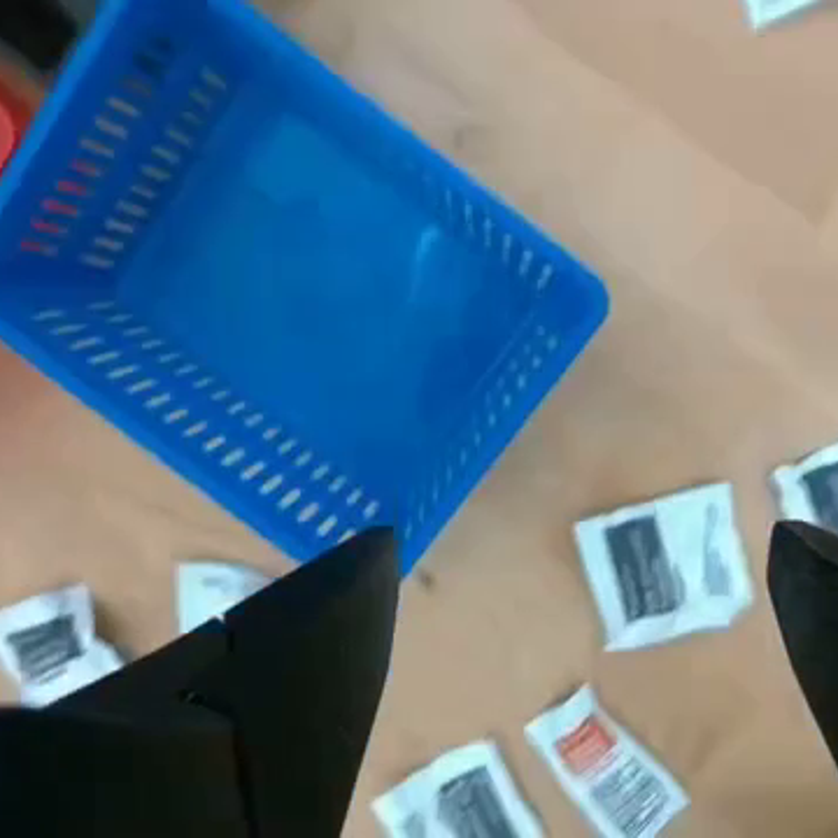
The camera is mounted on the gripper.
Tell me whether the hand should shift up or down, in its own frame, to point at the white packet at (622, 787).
In gripper coordinates, pointing straight at the white packet at (622, 787) requires the gripper to move down.
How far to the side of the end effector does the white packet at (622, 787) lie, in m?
0.032 m right to line up with the white packet at (622, 787).
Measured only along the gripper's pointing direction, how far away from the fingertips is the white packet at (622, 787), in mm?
118 mm or so.
